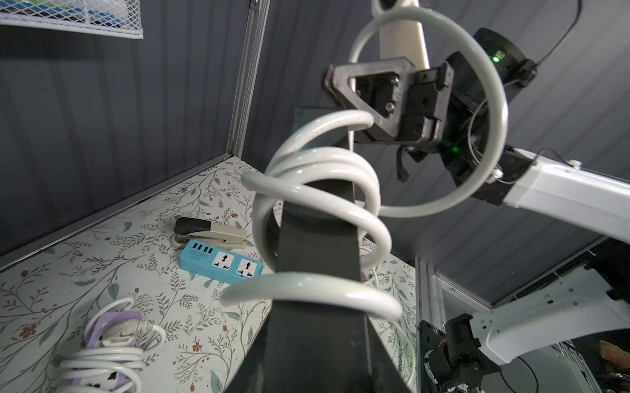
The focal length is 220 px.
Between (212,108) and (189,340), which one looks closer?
(189,340)

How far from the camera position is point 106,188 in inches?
18.18

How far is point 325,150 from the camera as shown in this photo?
0.087 m

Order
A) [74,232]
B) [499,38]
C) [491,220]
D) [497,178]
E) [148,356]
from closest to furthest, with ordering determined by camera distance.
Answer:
[499,38]
[497,178]
[148,356]
[74,232]
[491,220]

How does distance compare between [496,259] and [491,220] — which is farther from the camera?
[496,259]

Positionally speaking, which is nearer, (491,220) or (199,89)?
(199,89)

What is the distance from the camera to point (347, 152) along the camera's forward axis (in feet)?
0.290

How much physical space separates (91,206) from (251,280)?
577mm

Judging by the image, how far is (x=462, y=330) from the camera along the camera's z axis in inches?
16.21

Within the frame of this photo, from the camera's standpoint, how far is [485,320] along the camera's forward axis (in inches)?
15.28

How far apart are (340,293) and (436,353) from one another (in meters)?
0.540

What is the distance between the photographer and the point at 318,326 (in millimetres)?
65

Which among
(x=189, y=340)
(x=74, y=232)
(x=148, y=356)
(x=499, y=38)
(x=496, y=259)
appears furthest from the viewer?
(x=496, y=259)

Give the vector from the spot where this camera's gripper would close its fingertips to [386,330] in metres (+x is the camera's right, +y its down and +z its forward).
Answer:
(0.164, 0.238, 0.411)

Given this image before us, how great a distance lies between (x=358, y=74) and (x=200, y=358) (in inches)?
16.92

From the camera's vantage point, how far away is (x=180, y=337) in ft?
1.171

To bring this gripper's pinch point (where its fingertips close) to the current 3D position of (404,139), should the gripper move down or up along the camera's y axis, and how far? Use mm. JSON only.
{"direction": "up", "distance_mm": 97}

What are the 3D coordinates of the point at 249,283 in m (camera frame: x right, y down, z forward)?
(-0.022, 0.028, 0.076)

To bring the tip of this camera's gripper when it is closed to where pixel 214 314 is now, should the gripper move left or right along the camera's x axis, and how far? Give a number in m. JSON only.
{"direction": "left", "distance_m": 0.182}

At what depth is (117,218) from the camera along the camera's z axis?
1.496 feet

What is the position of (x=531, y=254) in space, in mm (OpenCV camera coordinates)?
(585, 148, 595)

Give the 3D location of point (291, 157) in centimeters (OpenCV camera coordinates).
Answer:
(-0.9, -1.5, 8.8)

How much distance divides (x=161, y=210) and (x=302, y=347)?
0.566 metres

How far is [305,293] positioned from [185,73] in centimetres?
58.8

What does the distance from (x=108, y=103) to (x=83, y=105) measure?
0.036 meters

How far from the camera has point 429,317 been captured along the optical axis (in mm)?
579

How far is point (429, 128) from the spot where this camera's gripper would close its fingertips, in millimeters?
167
